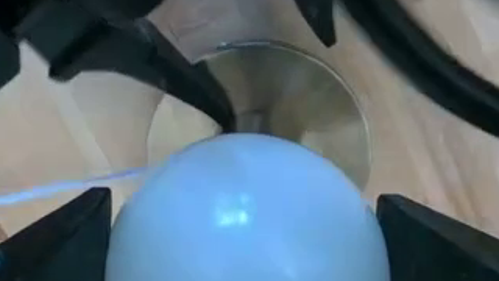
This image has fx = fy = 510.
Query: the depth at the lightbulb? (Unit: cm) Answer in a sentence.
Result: The camera is 8.8 centimeters from the lightbulb.
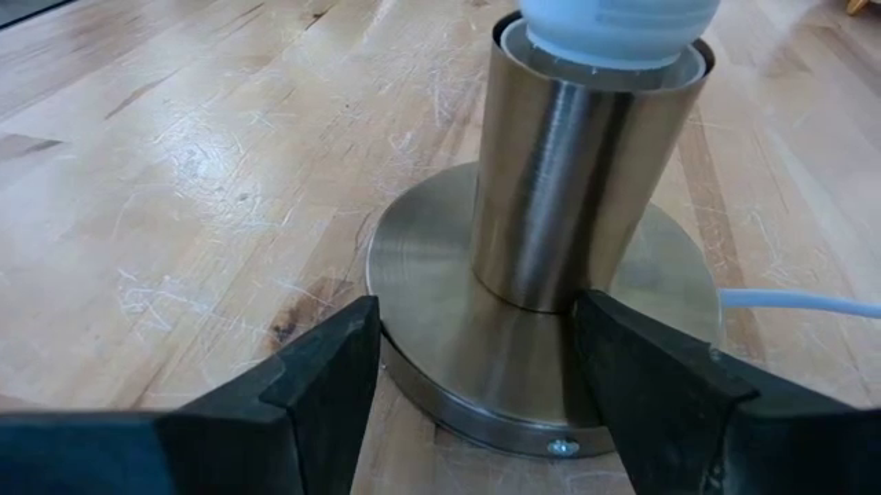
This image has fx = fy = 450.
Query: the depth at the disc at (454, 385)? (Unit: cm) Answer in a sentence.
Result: The camera is 9.5 centimeters from the disc at (454, 385).
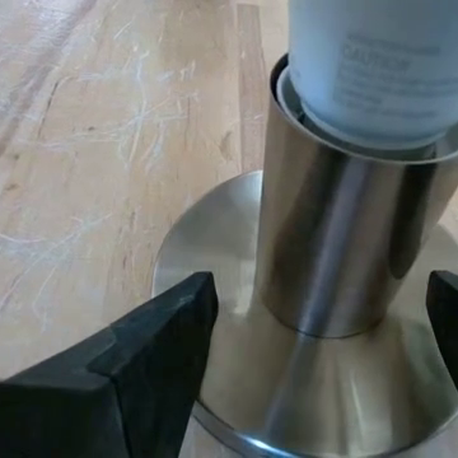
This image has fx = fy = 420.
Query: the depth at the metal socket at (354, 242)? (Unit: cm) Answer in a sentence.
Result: The camera is 9.1 centimeters from the metal socket at (354, 242).
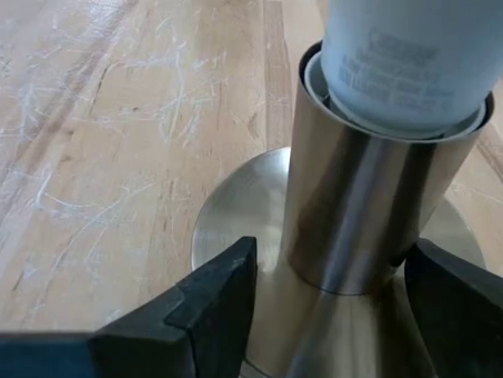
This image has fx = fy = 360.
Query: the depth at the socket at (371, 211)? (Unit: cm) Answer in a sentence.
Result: The camera is 7.8 centimeters from the socket at (371, 211).
